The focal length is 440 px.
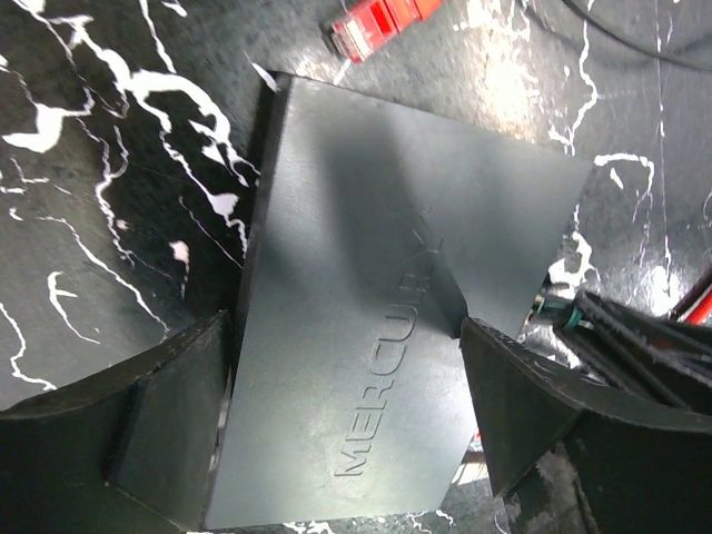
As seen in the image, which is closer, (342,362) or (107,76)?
(107,76)

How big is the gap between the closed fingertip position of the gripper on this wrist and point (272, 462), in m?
0.055

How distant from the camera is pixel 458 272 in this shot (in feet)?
0.453

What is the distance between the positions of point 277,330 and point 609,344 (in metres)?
0.123

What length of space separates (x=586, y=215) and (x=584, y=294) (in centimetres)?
3.2

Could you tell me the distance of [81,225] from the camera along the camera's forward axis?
126 mm

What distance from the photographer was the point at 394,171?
0.117 m

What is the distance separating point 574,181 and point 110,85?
0.453ft

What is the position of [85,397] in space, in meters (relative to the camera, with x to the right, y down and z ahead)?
(-0.047, 0.022, 0.074)

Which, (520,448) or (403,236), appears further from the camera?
(403,236)

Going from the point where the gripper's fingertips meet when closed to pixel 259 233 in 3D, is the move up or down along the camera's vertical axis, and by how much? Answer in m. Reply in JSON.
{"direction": "up", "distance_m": 0.030}

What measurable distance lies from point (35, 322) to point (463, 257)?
0.136 metres

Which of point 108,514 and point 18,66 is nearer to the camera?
point 108,514

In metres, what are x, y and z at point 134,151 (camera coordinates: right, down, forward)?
(-0.063, -0.034, 0.122)

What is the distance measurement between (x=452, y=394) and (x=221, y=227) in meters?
0.102

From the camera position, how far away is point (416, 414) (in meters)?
0.161

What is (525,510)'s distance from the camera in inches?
3.71

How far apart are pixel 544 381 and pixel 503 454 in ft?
0.097

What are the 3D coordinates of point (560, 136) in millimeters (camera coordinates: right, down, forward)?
(74, -49, 157)

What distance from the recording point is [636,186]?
177mm

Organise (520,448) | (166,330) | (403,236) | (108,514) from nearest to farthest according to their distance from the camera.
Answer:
1. (108,514)
2. (520,448)
3. (403,236)
4. (166,330)

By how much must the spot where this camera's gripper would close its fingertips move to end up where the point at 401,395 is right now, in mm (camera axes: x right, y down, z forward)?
(17, 25, 5)

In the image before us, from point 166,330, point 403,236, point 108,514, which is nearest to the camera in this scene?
point 108,514

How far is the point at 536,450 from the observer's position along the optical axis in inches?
3.51

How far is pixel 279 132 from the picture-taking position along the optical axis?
10.6 cm

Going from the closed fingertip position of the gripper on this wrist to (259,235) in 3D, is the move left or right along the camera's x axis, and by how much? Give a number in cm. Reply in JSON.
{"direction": "left", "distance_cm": 2.4}

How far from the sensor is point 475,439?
21.4 cm
